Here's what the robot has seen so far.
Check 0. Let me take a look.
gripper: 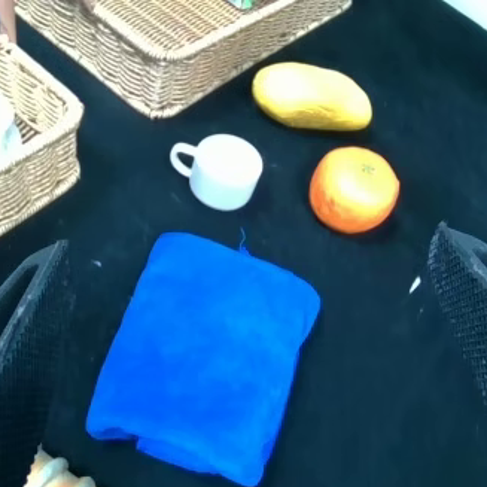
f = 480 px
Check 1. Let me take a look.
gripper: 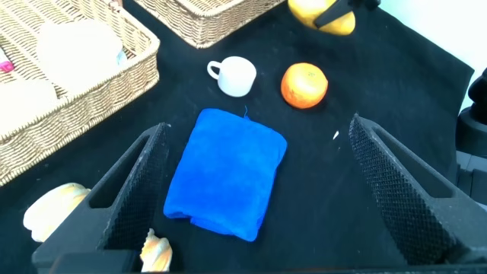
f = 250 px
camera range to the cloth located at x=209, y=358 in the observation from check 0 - 298 millimetres.
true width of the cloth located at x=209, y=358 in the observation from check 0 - 117 millimetres.
